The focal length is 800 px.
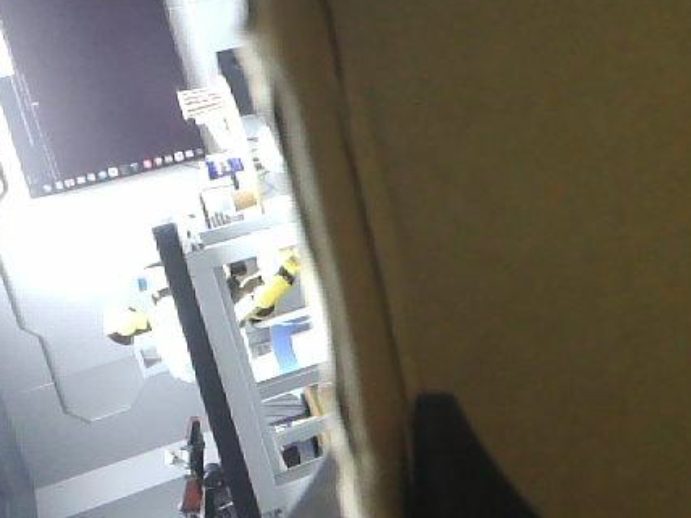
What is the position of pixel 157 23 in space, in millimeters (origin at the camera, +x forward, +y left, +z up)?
(5103, 1175, 1484)

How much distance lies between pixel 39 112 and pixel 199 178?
1012mm

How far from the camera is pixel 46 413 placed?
17.129 feet

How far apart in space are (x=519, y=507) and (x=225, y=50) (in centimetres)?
545.3

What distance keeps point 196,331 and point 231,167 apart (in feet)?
10.425

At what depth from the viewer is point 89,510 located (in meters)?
5.243

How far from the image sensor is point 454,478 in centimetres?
9.0

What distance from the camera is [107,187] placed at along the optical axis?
16.908 ft

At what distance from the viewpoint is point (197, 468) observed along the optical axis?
2303 millimetres

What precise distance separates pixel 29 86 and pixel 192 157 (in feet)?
3.364

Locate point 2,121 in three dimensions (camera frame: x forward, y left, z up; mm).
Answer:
(4954, 2047, 826)

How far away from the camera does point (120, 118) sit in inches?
200.85

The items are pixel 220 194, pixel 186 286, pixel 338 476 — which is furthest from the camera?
pixel 220 194

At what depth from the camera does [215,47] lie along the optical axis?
17.325 ft

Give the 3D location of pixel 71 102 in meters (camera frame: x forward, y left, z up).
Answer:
(5.019, 1.667, 0.962)

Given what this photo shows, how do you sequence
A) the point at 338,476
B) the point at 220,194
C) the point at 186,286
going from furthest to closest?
the point at 220,194
the point at 186,286
the point at 338,476

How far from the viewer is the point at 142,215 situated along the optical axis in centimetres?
522.0

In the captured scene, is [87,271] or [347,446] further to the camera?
[87,271]

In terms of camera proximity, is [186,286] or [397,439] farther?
[186,286]

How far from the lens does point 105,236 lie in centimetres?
517.3

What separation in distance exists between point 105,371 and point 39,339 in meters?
0.446

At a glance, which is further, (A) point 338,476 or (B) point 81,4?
(B) point 81,4

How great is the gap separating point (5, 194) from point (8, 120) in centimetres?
44.6
